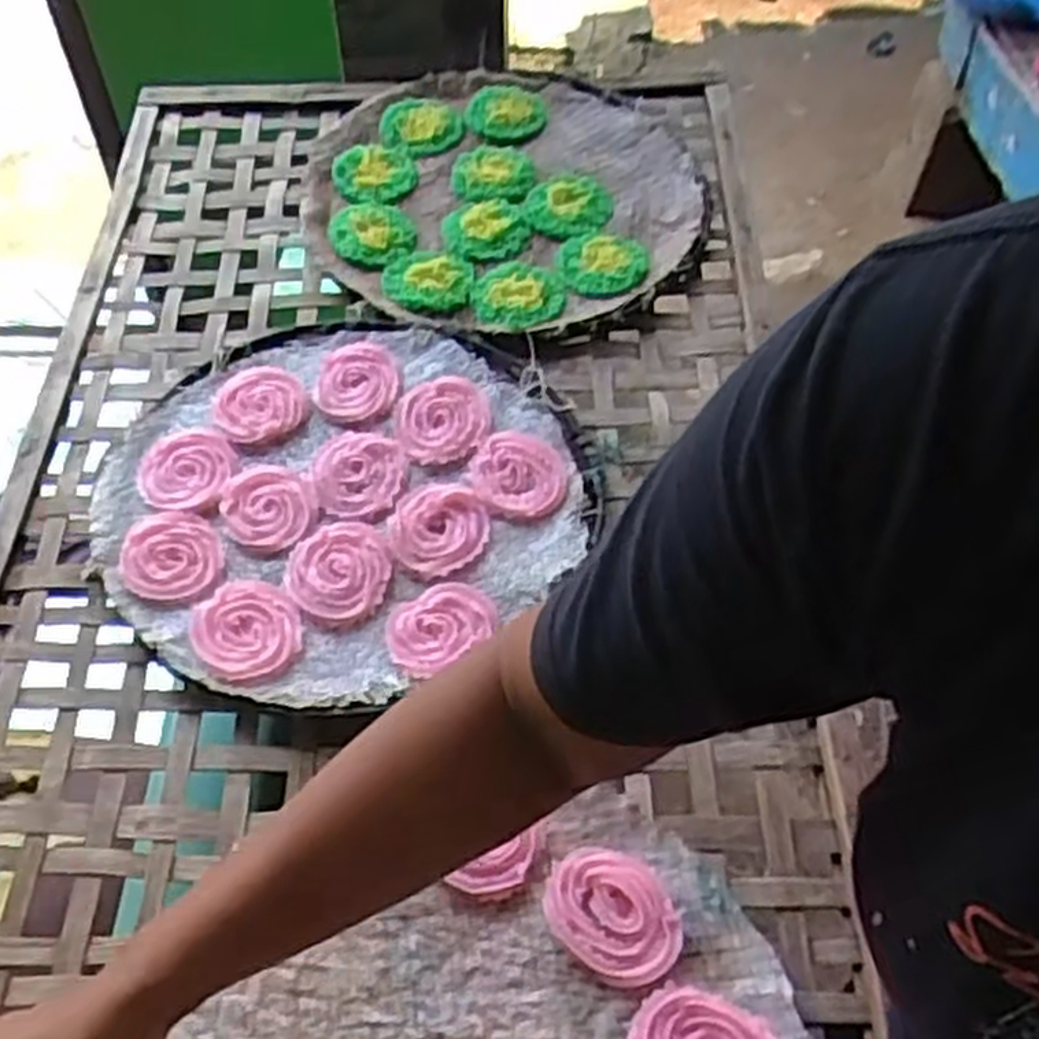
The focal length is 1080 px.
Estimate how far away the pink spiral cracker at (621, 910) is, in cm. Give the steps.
Edge pixels: (612, 849), (612, 987)
True size: about 8.1 cm
Size in pixels = 987 - 849 = 138 px
Distance = focal length * true size / size in pixels = 1080 * 8.1 / 138 = 63.4 cm
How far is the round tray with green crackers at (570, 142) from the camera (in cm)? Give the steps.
Edge pixels: (301, 193), (707, 213)
True size: about 37.7 cm
Size in pixels = sqrt((707 - 301)^2 + (213 - 193)^2) = 406 px
Distance = focal length * true size / size in pixels = 1080 * 37.7 / 406 = 100.3 cm
